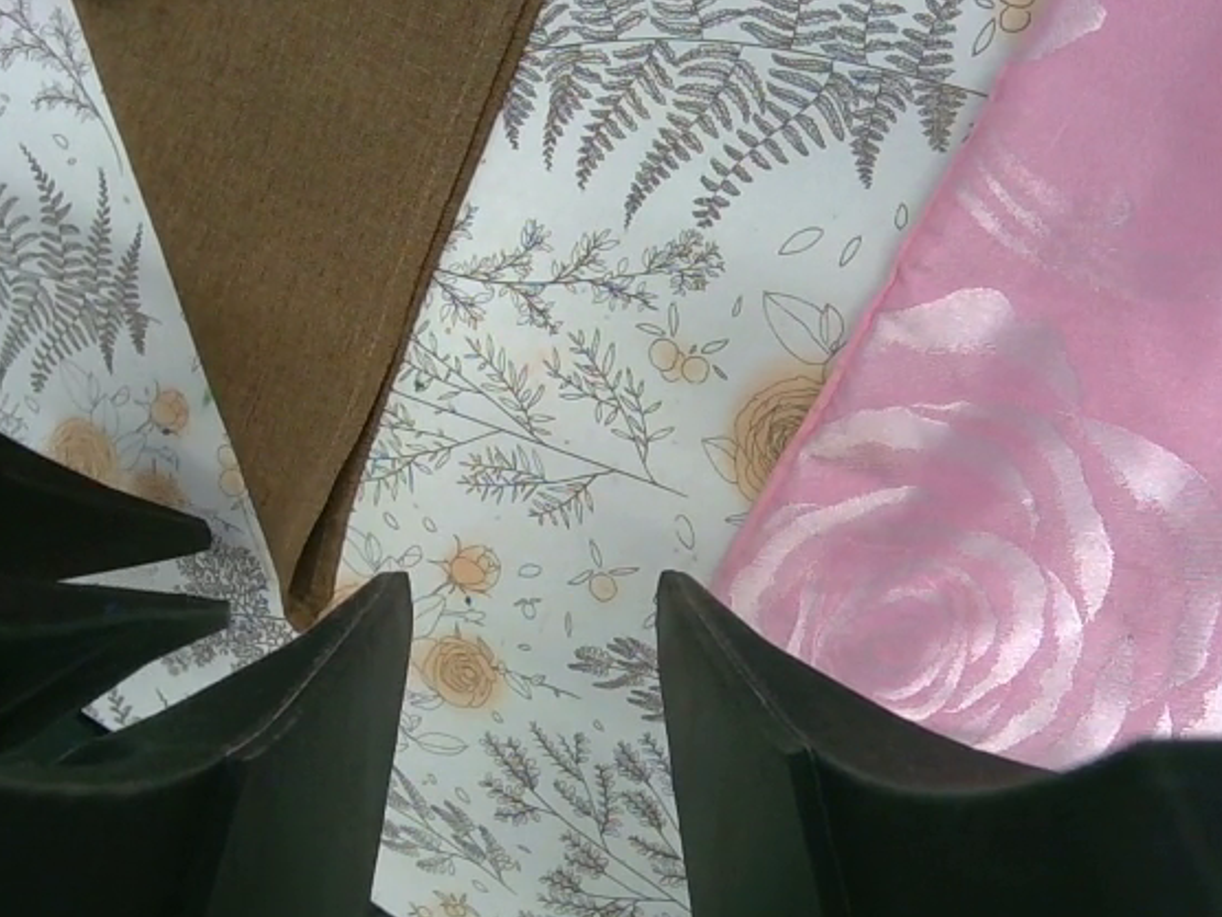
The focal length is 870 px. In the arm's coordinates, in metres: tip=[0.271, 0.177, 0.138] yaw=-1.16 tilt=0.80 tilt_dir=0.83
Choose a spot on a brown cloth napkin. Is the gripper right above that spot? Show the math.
Brown cloth napkin: at (306, 91)
Going straight down, the gripper lands at: (694, 483)
Error right in the image ~ -0.132 m
Error up in the image ~ 0.124 m
Image right, in the arm's axes = (cos(yaw), sin(yaw)) = (cos(-1.16), sin(-1.16)) = (0.399, -0.917)
Image up, in the arm's axes = (-sin(yaw), cos(yaw)) = (0.917, 0.399)
Move = error right * image right + error up * image up = -0.132 * (0.399, -0.917) + 0.124 * (0.917, 0.399) = (0.061, 0.171) m
Goal = tip + move = (0.271, 0.177) + (0.061, 0.171) = (0.332, 0.348) m
Distance to move = sqrt(0.061**2 + 0.171**2) = 0.182 m
Lined up (within 0.02 m)? 0.182 >= 0.02, so no
